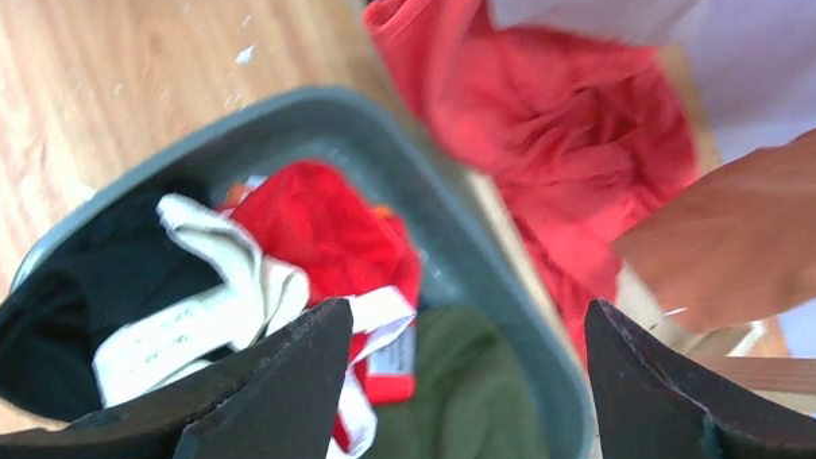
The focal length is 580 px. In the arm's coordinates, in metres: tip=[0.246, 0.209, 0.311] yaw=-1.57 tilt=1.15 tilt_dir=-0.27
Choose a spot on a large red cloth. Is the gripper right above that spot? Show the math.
Large red cloth: pixel (545, 105)
Going straight down, the gripper lands at: (261, 339)
Gap right in the picture ≈ 0.196 m
Gap up in the picture ≈ 0.194 m
Picture right, in the arm's axes = (cos(yaw), sin(yaw)) = (cos(-1.57), sin(-1.57)) = (0.001, -1.000)
Picture up, in the arm's axes = (-sin(yaw), cos(yaw)) = (1.000, 0.001)
Move = gap right · picture right + gap up · picture up = 0.196 · (0.001, -1.000) + 0.194 · (1.000, 0.001) = (0.194, -0.196) m
New position = tip + move = (0.246, 0.209) + (0.194, -0.196) = (0.440, 0.013) m
Length of the move = √(0.194² + (-0.196)²) = 0.276 m
Lined up (within 0.02 m)? 0.276 ≥ 0.02, so no
